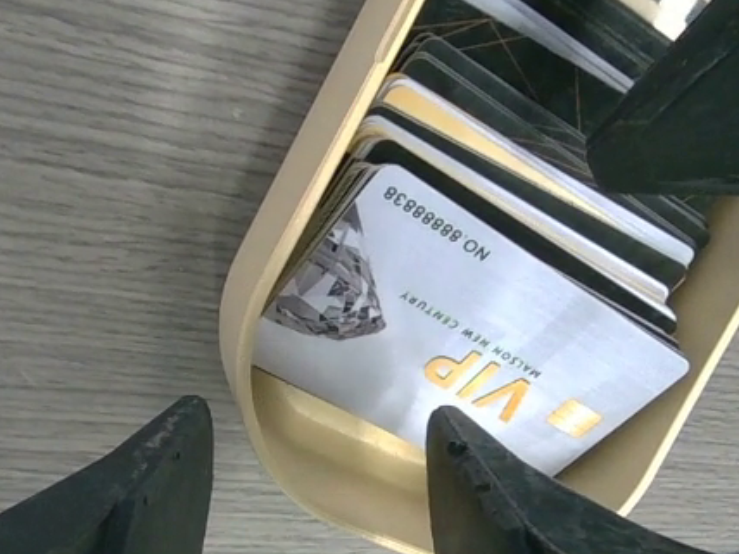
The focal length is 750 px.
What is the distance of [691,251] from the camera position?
0.17 m

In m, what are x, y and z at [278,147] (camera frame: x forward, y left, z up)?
(0.176, 0.021, 0.030)

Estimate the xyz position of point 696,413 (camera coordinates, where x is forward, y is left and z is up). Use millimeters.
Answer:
(227, -98, -41)

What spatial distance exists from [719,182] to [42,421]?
0.15 metres

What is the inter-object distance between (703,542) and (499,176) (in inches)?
6.08

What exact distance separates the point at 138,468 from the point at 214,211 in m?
0.08

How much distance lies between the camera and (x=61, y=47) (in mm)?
157

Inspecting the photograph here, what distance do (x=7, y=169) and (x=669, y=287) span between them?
0.15m

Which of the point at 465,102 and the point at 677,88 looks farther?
the point at 465,102

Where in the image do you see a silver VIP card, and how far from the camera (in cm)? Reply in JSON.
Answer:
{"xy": [460, 337], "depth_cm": 15.6}

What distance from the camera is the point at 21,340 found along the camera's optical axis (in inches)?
6.43

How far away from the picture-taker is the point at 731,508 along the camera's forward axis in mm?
237

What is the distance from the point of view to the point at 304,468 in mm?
152

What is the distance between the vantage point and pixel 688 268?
180 millimetres

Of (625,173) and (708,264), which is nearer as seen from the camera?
(625,173)

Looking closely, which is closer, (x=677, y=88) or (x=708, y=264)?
(x=677, y=88)

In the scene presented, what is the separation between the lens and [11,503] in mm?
168

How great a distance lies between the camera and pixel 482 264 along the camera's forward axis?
0.485 ft
